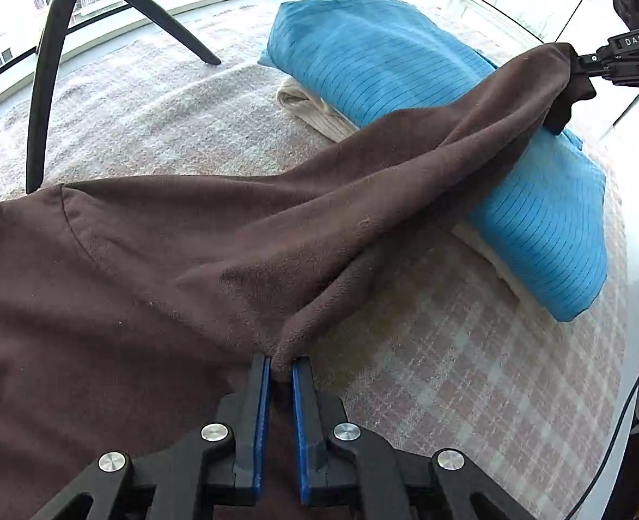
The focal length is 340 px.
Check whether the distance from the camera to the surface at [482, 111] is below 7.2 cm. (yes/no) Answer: No
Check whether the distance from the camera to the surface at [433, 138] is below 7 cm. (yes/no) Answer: No
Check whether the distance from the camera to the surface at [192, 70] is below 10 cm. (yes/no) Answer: No
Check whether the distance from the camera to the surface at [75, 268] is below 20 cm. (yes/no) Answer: Yes
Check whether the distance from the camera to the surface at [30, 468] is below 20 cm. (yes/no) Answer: Yes
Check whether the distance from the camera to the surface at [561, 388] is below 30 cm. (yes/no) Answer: Yes
